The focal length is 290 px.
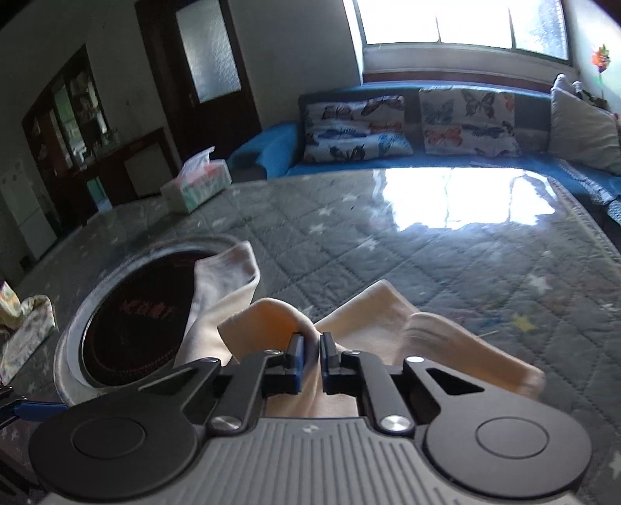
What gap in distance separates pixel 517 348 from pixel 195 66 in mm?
2781

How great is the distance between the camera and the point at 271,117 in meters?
1.853

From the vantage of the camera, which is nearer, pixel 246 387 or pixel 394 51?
pixel 246 387

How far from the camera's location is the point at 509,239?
296 millimetres

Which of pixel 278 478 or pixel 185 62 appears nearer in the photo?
pixel 278 478

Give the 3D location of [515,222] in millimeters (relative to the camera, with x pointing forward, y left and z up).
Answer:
(317, -279, 62)

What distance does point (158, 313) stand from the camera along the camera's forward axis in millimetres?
334

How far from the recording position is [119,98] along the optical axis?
6.350 ft

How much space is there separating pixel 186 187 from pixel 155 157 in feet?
7.275

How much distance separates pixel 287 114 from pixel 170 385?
2.063 meters

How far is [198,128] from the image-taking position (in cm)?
223.8

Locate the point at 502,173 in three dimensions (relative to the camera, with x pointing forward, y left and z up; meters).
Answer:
(0.426, -0.355, 0.174)

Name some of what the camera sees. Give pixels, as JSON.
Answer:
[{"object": "garment", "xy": [272, 319]}]

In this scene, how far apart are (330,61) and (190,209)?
158.5 cm

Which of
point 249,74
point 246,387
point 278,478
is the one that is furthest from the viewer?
point 249,74

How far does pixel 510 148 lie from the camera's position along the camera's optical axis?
4.058ft

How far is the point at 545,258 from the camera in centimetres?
25.6

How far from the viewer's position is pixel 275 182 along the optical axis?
56.4cm
